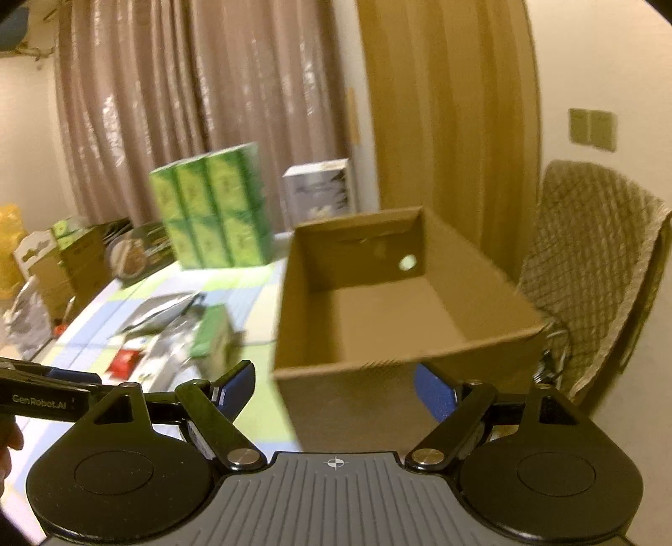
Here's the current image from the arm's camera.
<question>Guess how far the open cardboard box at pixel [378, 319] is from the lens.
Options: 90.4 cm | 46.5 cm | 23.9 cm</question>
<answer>46.5 cm</answer>
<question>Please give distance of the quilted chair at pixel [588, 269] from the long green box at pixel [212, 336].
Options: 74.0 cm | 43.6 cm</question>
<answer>74.0 cm</answer>
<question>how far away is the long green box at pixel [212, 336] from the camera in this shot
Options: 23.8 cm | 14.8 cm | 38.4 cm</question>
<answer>38.4 cm</answer>
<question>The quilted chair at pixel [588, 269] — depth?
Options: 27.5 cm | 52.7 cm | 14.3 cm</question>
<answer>52.7 cm</answer>
